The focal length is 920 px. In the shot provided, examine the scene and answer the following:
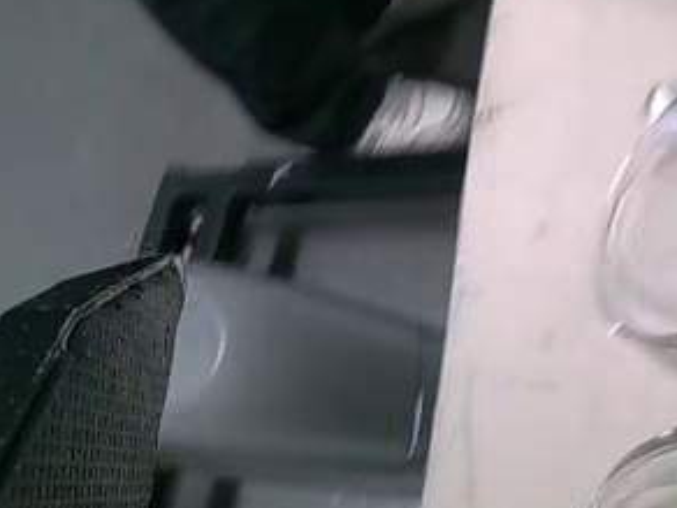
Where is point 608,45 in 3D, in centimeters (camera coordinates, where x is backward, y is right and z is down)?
(-18.9, 5.8, -4.4)

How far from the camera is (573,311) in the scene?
17.0cm

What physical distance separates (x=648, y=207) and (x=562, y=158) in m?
0.022

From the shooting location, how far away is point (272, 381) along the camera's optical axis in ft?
1.374

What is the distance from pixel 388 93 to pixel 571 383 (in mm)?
976

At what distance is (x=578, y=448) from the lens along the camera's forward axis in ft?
0.525

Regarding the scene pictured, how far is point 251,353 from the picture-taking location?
0.420 metres

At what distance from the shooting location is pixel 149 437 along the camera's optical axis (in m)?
0.092

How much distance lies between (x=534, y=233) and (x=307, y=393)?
257 mm

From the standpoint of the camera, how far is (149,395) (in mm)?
93

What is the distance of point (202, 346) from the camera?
1.347 feet

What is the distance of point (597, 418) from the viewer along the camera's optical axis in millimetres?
160

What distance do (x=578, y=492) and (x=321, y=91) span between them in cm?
97.4

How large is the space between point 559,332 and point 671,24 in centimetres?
6.9

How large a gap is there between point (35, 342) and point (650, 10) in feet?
0.508

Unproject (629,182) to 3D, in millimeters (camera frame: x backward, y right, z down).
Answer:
(-174, 57, -14)

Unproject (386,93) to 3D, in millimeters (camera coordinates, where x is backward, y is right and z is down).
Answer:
(-1119, 60, -197)

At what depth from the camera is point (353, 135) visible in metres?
1.127
